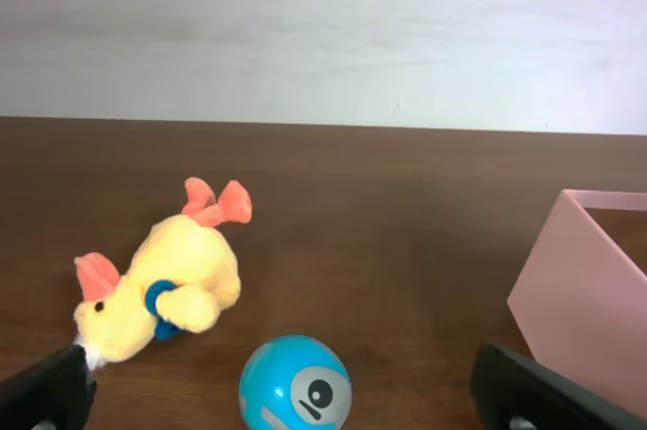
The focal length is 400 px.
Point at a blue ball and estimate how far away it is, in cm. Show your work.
Pixel: (293, 393)
Edges: (239, 390), (350, 390)
Size in pixels = 350 - 239 = 111 px
True size ~ 5.5 cm
Distance from the camera = focal length * true size / size in pixels = 400 * 5.5 / 111 = 19.8 cm
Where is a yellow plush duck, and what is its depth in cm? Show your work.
Pixel: (173, 292)
Edges: (78, 338), (250, 217)
Size in pixels = sqrt((250 - 78)**2 + (338 - 217)**2) = 210 px
True size ~ 13.1 cm
Distance from the camera = focal length * true size / size in pixels = 400 * 13.1 / 210 = 25.0 cm
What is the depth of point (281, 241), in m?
0.37
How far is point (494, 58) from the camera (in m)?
0.54
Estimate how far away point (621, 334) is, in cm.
19.8
